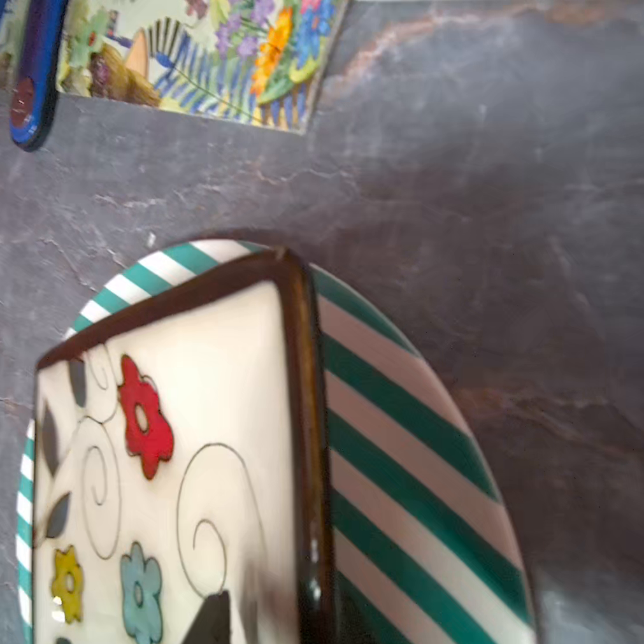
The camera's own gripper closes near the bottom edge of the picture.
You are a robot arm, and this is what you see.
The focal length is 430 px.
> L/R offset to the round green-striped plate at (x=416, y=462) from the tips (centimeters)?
Right 4.2 cm.
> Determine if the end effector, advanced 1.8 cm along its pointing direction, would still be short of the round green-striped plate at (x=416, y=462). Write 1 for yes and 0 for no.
1
